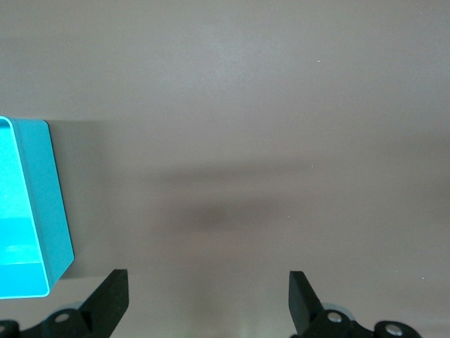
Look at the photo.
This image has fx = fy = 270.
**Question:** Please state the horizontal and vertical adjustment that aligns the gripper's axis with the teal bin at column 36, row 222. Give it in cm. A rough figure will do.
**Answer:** Left by 32 cm and down by 5 cm.

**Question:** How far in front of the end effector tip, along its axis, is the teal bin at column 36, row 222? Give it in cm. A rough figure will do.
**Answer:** 29 cm.

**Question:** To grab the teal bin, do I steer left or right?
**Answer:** Left.

